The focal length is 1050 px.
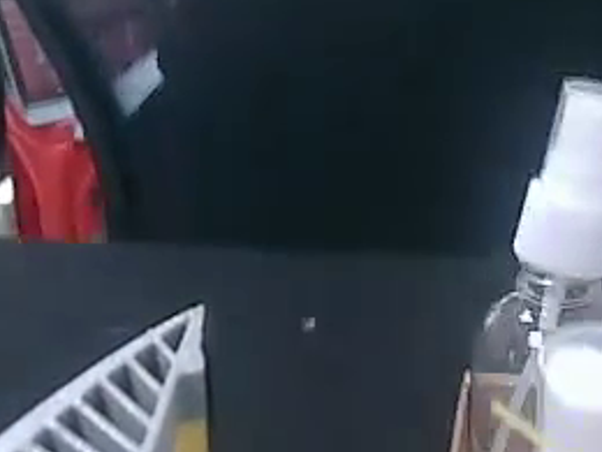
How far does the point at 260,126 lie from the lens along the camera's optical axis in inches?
26.39

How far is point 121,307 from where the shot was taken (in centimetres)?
47.9

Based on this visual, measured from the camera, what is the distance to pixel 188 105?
0.69m

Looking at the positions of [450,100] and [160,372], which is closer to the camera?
[160,372]

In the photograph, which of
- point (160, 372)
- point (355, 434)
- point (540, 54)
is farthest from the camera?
point (540, 54)

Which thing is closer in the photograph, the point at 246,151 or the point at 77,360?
the point at 77,360

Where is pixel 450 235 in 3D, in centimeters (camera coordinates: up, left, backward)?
(-0.6, -9.5, -66.9)

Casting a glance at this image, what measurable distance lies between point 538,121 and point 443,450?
0.986 ft

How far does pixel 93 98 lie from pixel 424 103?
26.4 cm

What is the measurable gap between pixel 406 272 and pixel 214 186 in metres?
0.26

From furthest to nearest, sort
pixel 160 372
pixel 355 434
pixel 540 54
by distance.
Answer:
pixel 540 54 → pixel 355 434 → pixel 160 372

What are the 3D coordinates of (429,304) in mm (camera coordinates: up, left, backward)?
(-34, -56, -462)

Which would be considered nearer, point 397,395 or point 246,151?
point 397,395

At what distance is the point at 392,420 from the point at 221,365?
0.08 m

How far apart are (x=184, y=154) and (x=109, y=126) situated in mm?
96

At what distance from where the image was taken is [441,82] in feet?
2.03

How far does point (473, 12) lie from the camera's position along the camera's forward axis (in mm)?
590

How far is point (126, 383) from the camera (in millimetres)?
117

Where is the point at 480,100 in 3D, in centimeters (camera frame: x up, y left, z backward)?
(7.4, -10.7, -62.1)

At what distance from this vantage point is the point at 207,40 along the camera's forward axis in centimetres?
64.4

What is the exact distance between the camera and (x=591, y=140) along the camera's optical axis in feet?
0.79

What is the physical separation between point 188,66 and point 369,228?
6.16 inches

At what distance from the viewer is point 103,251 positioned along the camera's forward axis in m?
0.53
